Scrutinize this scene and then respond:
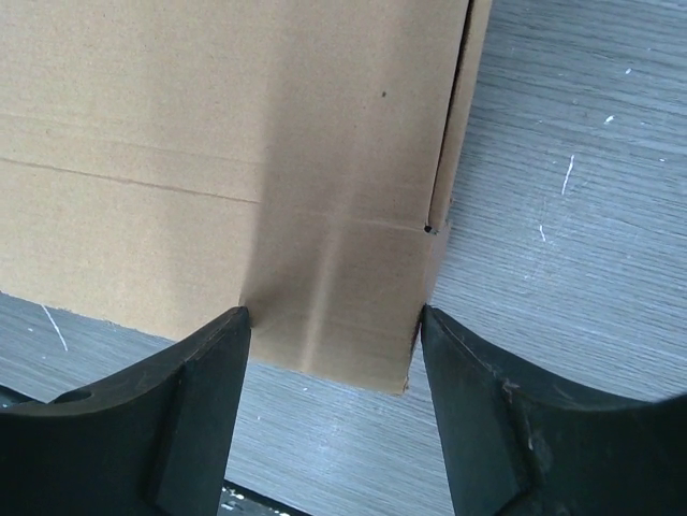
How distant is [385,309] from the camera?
13.8 centimetres

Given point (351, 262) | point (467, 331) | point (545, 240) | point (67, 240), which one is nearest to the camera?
point (467, 331)

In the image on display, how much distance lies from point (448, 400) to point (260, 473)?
0.740 feet

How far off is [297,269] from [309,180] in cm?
3.0

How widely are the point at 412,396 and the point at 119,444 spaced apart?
0.640 ft

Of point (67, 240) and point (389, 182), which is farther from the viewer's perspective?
point (67, 240)

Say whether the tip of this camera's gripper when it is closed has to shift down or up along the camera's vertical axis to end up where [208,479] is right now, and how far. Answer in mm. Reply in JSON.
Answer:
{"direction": "down", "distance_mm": 36}

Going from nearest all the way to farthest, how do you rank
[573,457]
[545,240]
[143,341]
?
[573,457] < [545,240] < [143,341]

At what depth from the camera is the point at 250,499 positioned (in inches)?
12.05

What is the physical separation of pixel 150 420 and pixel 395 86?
10.6 cm

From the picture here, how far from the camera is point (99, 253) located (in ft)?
0.518

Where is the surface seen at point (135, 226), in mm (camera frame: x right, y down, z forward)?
(-73, -13, 151)

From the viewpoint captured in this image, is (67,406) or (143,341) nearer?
(67,406)

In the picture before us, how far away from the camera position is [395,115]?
0.125m

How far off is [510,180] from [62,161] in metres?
0.178

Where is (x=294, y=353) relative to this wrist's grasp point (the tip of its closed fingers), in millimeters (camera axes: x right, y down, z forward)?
(-13, 14, 1)

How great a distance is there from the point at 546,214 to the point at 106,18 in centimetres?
18.4

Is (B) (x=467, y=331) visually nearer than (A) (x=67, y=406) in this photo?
No

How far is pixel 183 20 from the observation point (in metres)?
0.132

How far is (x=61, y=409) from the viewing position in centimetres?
6.0

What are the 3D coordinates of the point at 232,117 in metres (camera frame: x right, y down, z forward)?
(-0.034, -0.046, 0.134)

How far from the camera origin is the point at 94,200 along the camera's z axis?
0.499 ft

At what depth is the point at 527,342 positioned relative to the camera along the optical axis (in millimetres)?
209

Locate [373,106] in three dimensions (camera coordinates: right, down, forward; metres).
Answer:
(0.011, -0.046, 0.126)

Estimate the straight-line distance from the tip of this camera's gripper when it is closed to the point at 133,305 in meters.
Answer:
0.077

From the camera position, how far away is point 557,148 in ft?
0.571

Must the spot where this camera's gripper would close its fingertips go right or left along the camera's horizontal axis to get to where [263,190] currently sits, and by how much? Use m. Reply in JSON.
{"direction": "left", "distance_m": 0.022}
